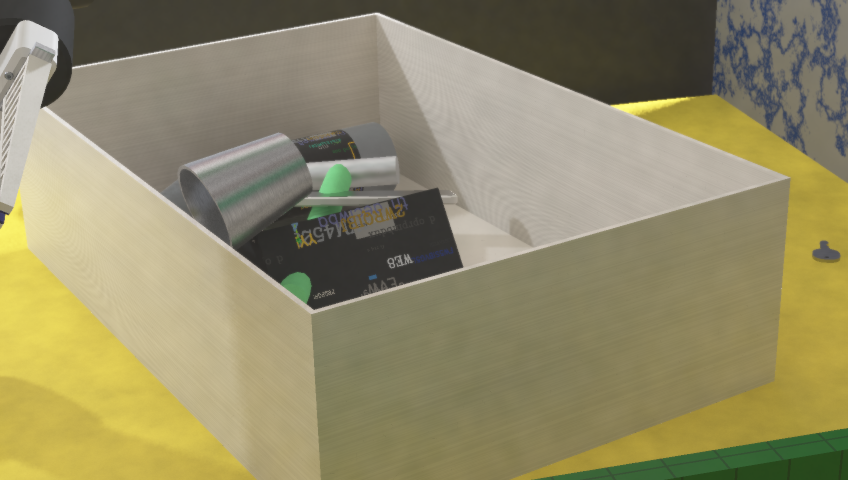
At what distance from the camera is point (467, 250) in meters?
1.401

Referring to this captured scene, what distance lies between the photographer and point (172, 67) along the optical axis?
4.769ft

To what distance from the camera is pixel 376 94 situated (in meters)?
1.592

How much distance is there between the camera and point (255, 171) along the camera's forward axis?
3.678 feet

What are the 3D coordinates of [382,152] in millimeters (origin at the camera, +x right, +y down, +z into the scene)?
(-42, -88, 1489)

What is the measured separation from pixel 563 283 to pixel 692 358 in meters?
0.153

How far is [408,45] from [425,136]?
0.095 meters

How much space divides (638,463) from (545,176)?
59.3cm

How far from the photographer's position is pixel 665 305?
1.067m

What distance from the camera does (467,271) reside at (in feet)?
3.140

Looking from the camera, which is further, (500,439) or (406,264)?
(406,264)

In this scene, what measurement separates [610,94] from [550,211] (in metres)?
0.517

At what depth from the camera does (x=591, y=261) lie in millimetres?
1013

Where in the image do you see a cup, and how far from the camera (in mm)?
(245, 187), 1113 mm

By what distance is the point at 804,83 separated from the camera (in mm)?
1611

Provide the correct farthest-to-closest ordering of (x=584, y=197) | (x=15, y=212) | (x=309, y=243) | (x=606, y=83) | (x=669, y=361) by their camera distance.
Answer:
(x=606, y=83) → (x=15, y=212) → (x=584, y=197) → (x=309, y=243) → (x=669, y=361)

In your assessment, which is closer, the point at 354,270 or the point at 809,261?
the point at 354,270

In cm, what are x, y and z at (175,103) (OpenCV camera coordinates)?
(-24.6, -13.5, 146.8)
